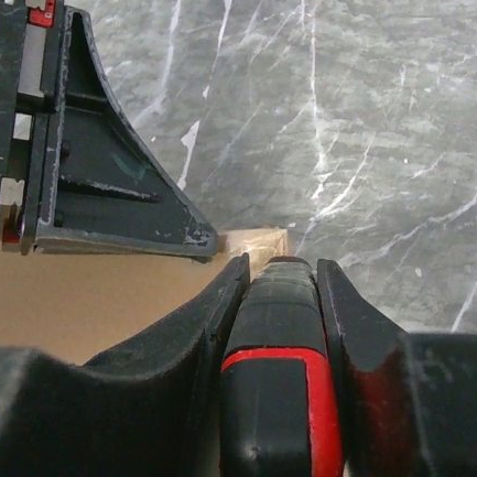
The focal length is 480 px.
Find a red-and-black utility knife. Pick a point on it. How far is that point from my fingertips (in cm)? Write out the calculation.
Where the fingertips would meet: at (286, 270), depth ≈ 14.9 cm
Red-and-black utility knife: at (281, 443), depth ≈ 6.5 cm
Forward = object depth - fingertip depth = 6.5 - 14.9 = -8.4 cm
Right of the fingertips ≈ 0.3 cm
Down from the fingertips ≈ 1.3 cm
Distance = √(forward² + right² + down²) = √((-8.4)² + 0.3² + 1.3²) = 8.5 cm
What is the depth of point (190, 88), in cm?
34.8
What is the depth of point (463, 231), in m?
0.303
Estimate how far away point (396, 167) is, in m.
0.319
